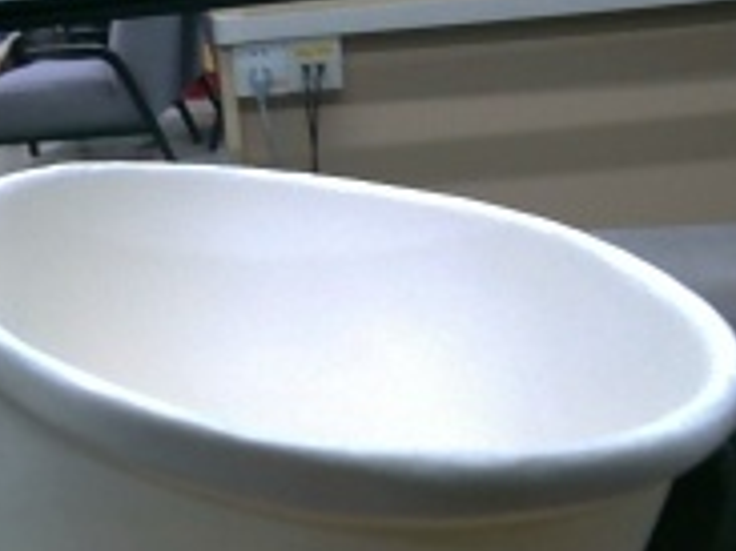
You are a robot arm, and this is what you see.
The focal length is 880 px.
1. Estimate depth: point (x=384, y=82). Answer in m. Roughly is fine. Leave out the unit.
1.4
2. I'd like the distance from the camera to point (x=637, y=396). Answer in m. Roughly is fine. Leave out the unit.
0.1
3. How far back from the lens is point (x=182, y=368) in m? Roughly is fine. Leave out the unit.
0.1
